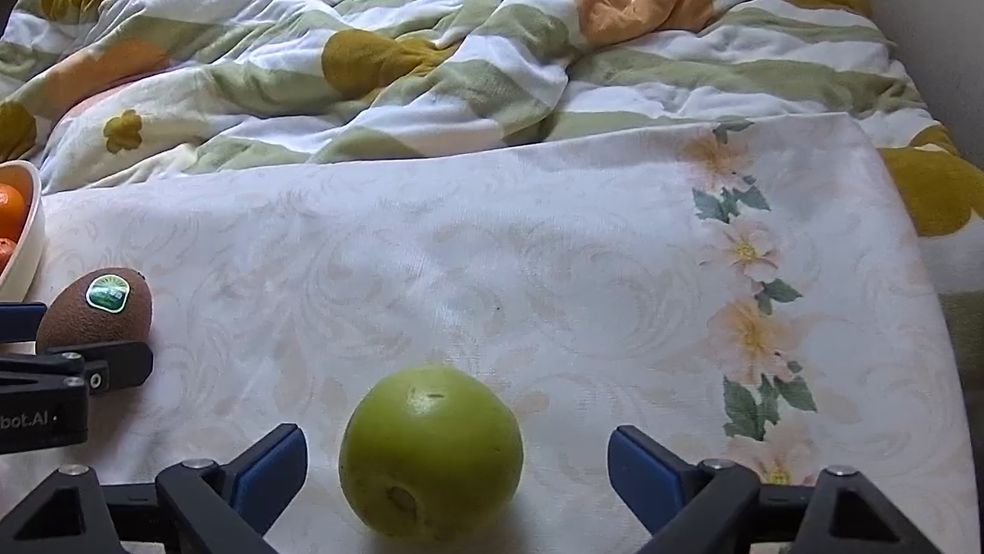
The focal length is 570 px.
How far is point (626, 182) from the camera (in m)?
0.25
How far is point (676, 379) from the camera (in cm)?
18.5
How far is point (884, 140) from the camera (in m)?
0.46
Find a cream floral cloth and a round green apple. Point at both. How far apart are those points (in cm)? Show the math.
Cream floral cloth: at (522, 286), depth ≈ 21.7 cm
Round green apple: at (432, 452), depth ≈ 13.5 cm
Gap in the image plane ≈ 5.3 cm
Depth gap = 21.7 - 13.5 = 8.2 cm
Distance = √(gap in the image plane² + depth gap²) = √(5.3² + 8.2²) = 9.8 cm
